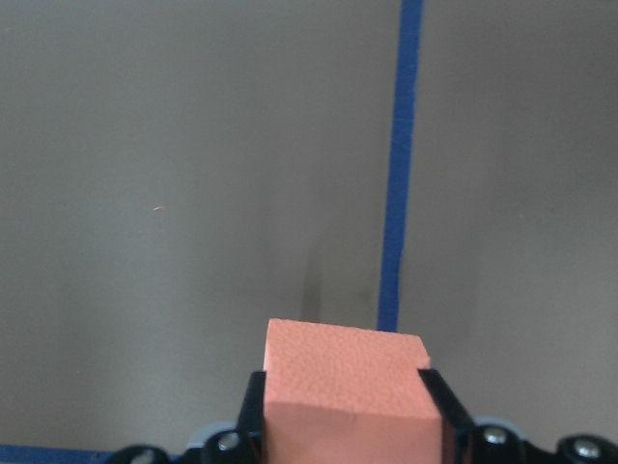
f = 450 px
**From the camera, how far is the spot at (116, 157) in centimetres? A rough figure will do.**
The camera's distance to the spot at (116, 157) comes out to 21 cm.

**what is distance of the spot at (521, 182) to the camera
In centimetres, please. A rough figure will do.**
The depth at the spot at (521, 182) is 21 cm.

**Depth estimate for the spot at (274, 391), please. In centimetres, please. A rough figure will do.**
In camera coordinates, the spot at (274, 391) has a depth of 12 cm.

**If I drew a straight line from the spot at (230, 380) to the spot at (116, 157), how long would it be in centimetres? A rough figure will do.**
The spot at (230, 380) and the spot at (116, 157) sit about 12 cm from each other.

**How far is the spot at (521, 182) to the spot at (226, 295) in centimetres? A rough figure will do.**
Measured point to point, the spot at (521, 182) and the spot at (226, 295) are 15 cm apart.

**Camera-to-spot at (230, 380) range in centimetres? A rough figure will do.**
The camera's distance to the spot at (230, 380) comes out to 22 cm.

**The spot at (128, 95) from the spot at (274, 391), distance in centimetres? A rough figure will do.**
The 3D distance between the spot at (128, 95) and the spot at (274, 391) comes to 15 cm.

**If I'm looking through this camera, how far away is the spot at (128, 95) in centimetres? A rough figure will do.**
The estimated depth of the spot at (128, 95) from the camera is 21 cm.

